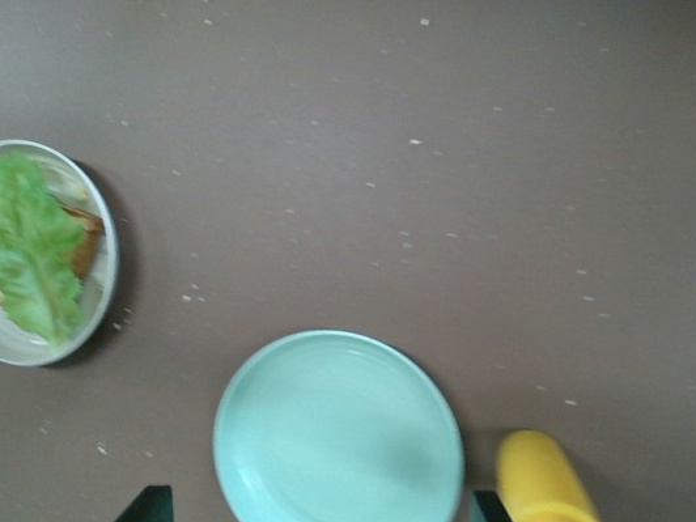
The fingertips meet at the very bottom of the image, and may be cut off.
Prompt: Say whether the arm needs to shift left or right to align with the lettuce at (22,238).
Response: left

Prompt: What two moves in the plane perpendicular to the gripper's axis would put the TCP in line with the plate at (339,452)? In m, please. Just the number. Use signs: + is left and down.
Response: 0.003, 0.079

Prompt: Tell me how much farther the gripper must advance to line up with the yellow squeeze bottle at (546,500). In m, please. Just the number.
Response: 0.090

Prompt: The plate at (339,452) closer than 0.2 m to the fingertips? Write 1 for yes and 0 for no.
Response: 0

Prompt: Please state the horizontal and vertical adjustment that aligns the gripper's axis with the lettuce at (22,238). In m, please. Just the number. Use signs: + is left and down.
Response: 0.277, -0.095

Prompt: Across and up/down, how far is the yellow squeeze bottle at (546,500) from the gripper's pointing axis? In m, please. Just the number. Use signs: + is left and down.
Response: -0.108, 0.046

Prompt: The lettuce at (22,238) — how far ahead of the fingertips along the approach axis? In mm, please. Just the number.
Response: 285

